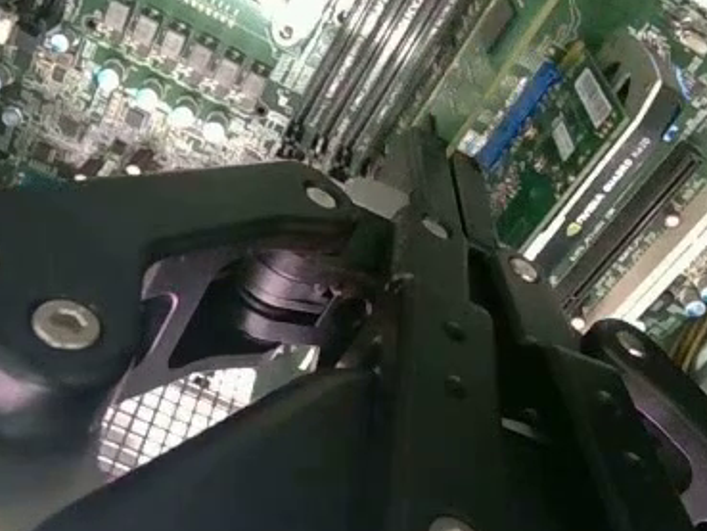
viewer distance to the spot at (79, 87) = 28.0 centimetres
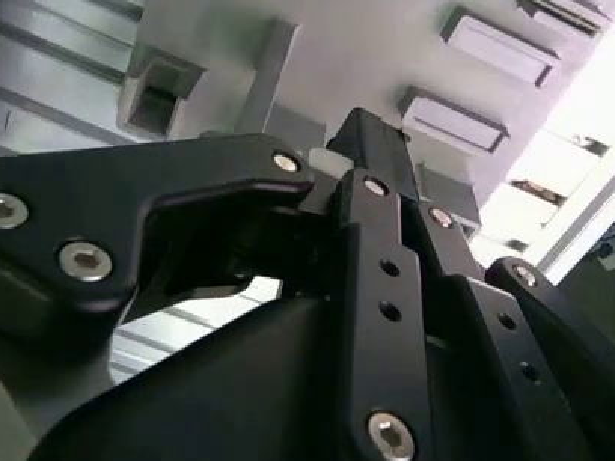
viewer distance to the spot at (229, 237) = 11.2 centimetres
